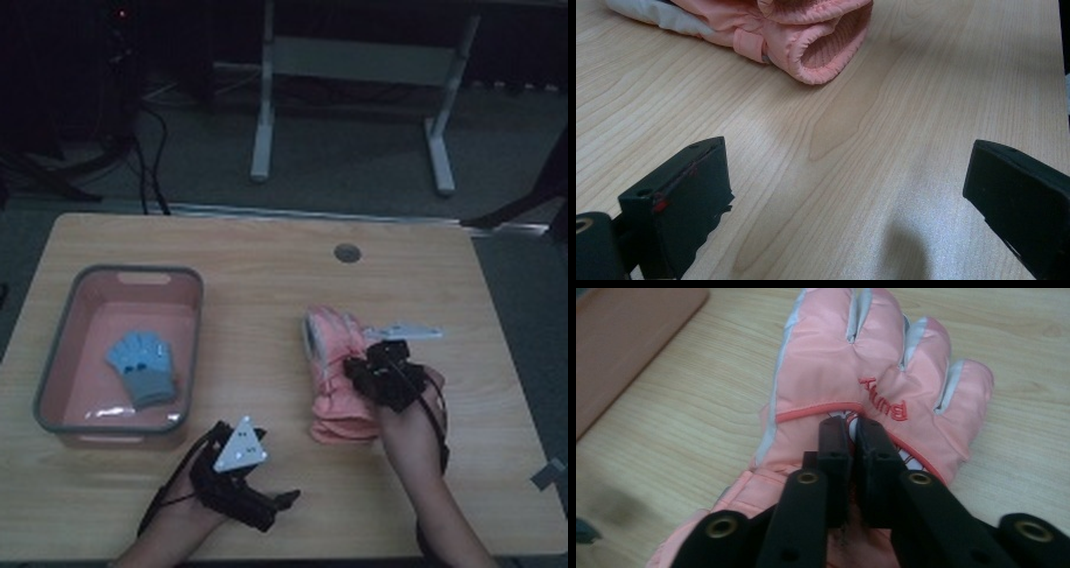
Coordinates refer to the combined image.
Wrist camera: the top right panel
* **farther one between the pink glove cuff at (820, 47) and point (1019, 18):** point (1019, 18)
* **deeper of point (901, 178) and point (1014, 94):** point (1014, 94)
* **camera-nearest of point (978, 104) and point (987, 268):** point (987, 268)
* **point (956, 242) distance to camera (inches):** 4.3
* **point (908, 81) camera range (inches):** 6.8
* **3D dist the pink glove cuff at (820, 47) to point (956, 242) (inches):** 5.3
